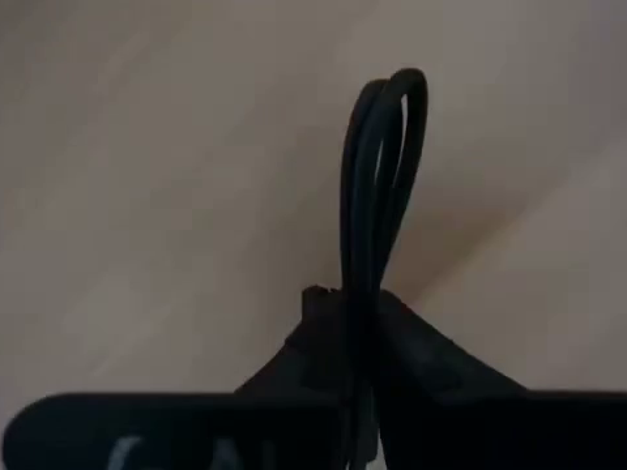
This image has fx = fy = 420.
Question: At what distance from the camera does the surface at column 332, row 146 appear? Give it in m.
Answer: roughly 0.10 meters

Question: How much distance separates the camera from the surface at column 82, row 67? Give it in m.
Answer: roughly 0.10 meters

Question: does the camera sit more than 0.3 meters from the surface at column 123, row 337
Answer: no

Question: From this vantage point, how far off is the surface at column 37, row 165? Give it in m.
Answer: roughly 0.11 meters

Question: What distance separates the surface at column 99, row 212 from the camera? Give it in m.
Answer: roughly 0.11 meters

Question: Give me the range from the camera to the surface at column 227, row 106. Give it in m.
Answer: roughly 0.10 meters

